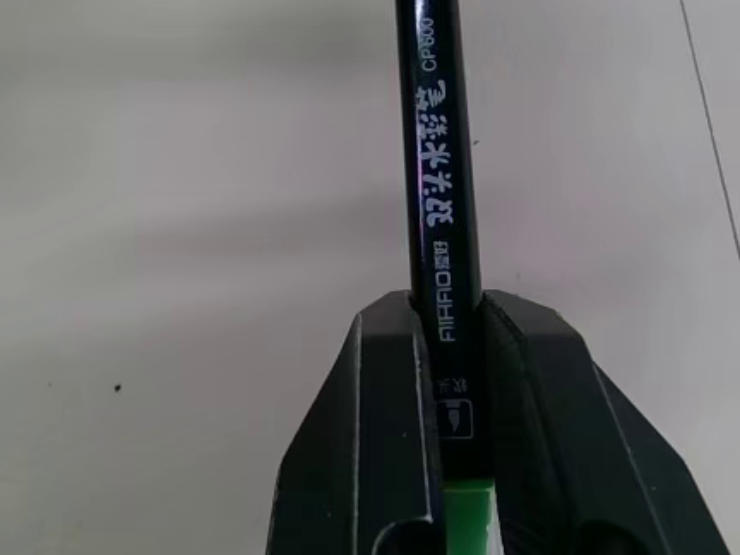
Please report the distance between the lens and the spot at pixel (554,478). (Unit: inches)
2.5

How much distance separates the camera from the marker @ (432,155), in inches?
3.7

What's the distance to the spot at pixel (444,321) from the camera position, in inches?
3.6

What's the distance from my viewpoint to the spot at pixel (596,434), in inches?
2.5

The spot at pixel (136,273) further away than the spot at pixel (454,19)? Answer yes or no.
Yes

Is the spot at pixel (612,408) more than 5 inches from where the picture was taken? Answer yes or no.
No

